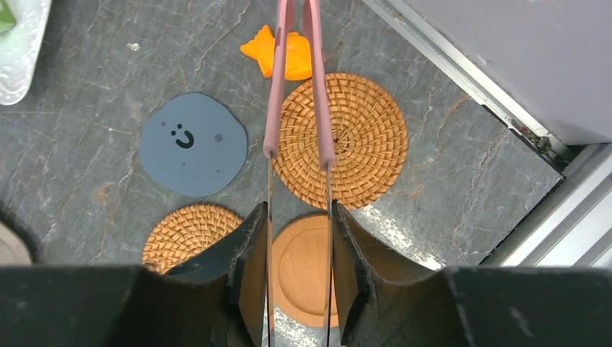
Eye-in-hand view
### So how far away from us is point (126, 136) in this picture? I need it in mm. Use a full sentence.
The camera depth at point (126, 136) is 259mm.

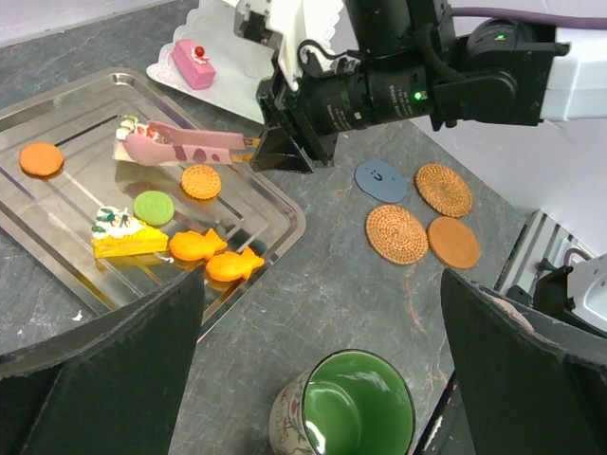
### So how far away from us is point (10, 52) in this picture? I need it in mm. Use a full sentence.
The camera depth at point (10, 52) is 542mm.

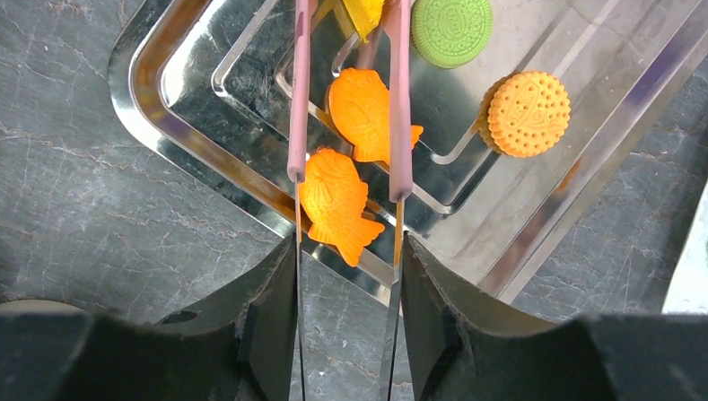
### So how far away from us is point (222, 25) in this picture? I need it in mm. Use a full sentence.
The camera depth at point (222, 25) is 195mm.

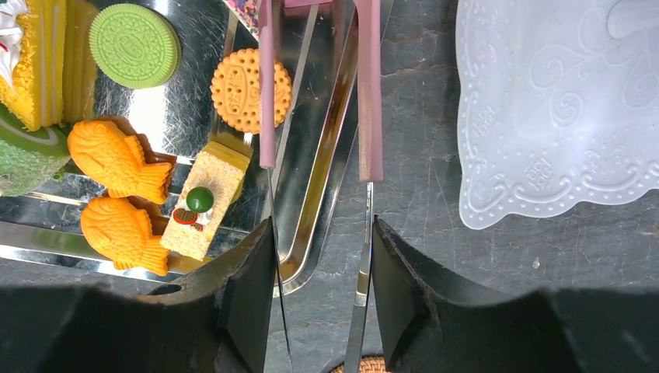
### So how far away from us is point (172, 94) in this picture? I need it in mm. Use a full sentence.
The camera depth at point (172, 94) is 204mm.

